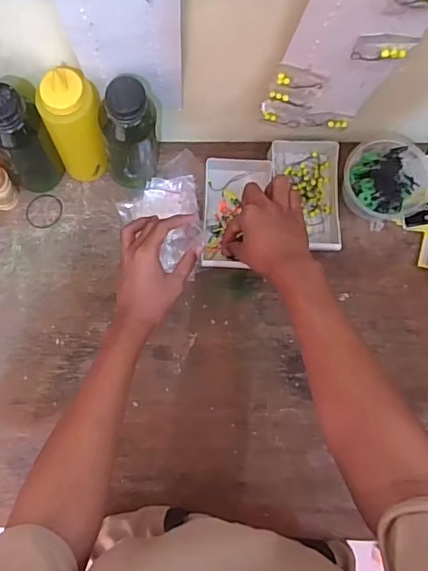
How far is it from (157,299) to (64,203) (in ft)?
0.70

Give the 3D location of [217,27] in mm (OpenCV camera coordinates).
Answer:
(-1, -238, 466)

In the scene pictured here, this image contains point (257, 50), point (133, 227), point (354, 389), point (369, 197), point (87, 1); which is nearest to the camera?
point (87, 1)

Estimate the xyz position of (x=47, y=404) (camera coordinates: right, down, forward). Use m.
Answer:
(-0.212, 0.148, 0.602)

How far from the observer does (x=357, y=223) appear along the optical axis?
2.274 feet

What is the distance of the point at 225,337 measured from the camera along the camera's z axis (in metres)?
0.65

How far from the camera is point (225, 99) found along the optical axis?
0.57 meters

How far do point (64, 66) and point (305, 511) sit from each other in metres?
0.57

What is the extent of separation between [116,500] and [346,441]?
34.0 centimetres

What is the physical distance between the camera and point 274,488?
628 millimetres

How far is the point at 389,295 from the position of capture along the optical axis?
2.207ft

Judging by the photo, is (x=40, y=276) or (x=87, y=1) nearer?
(x=87, y=1)

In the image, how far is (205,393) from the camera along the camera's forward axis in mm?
638

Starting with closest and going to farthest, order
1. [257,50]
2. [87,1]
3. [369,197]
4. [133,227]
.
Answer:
1. [87,1]
2. [257,50]
3. [133,227]
4. [369,197]

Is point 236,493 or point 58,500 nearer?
point 58,500

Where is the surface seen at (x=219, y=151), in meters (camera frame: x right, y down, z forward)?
(0.002, -0.181, 0.685)

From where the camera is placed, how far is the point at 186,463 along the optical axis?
0.63 metres

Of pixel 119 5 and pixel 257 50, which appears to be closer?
pixel 119 5

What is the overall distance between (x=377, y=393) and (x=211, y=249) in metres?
0.29

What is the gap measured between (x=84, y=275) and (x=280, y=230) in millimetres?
253

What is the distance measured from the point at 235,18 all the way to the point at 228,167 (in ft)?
0.72

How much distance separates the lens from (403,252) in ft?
2.25

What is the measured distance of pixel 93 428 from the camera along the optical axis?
0.44 meters
